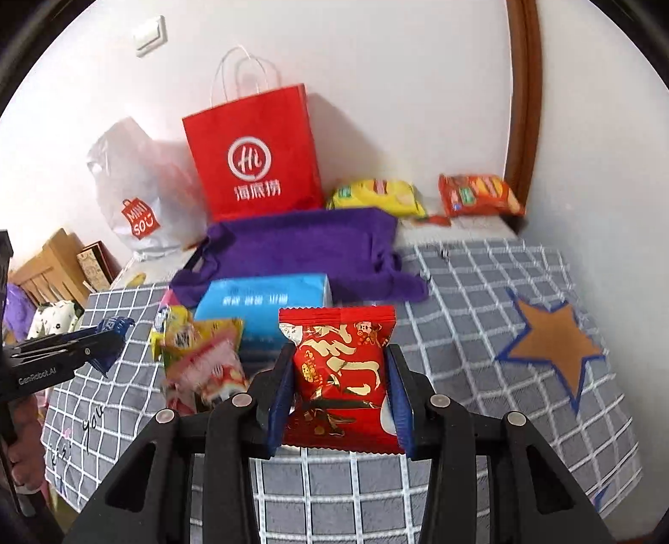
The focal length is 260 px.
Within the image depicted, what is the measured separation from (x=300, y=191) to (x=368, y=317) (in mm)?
395

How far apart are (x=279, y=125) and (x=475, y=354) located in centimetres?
43.6

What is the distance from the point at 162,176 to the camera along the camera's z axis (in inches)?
16.40

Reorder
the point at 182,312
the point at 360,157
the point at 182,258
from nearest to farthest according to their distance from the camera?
the point at 182,312, the point at 182,258, the point at 360,157

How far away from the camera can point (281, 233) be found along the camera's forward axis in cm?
49.1

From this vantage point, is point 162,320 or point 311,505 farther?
point 162,320

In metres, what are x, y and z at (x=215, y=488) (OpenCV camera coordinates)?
(-0.027, 0.048, 0.039)

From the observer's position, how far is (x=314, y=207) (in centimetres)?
48.7

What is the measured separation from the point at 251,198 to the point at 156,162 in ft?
0.735

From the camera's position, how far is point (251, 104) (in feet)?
1.167

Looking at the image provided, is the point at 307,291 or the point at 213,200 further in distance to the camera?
the point at 213,200

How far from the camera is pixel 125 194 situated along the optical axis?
15.35 inches

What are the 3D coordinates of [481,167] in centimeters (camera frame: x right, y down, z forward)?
(34.8, -25.4, 52.1)

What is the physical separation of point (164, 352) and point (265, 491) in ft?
0.516

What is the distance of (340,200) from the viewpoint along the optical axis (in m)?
0.492

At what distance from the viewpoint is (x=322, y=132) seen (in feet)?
1.616

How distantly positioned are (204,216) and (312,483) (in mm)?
528

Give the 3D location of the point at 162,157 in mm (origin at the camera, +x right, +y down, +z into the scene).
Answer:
(-355, -239, 418)

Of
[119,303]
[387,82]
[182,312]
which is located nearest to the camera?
[182,312]

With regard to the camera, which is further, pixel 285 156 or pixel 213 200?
pixel 213 200

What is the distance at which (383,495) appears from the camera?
0.158 meters

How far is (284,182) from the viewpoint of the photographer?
456 mm

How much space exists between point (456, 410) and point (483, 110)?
0.615 metres
